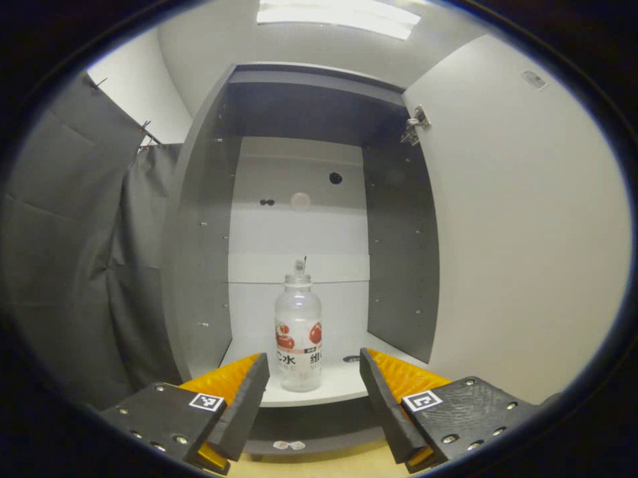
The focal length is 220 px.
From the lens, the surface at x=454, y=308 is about 24 centimeters away.
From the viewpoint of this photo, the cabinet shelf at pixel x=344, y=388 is 24 centimeters away.
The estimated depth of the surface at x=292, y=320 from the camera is 24 centimeters.
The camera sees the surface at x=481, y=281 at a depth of 20 centimeters.
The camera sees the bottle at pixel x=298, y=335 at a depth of 23 centimeters.
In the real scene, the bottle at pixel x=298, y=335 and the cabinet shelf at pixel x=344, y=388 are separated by 13 centimeters, point to point.
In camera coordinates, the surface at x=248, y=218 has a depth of 48 centimeters.
